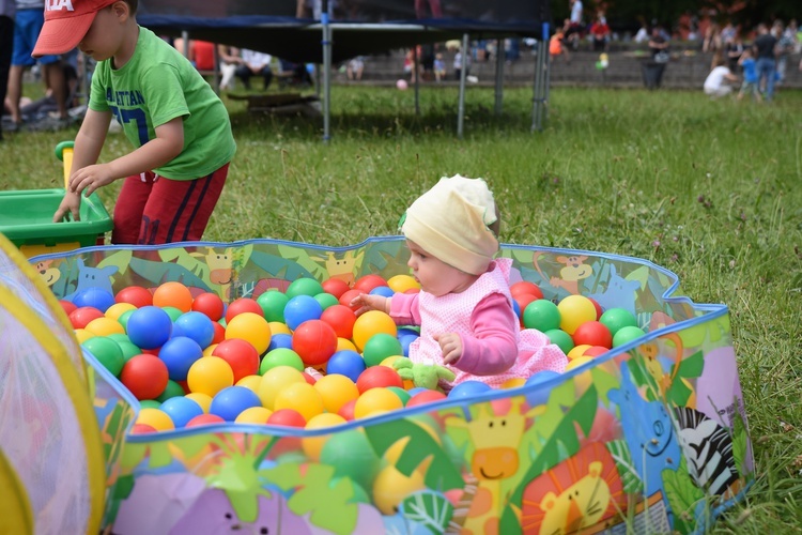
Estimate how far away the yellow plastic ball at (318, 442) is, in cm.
139.2
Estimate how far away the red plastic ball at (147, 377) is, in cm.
213.1
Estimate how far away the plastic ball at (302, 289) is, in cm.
284.6
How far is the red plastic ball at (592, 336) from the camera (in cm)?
251.6
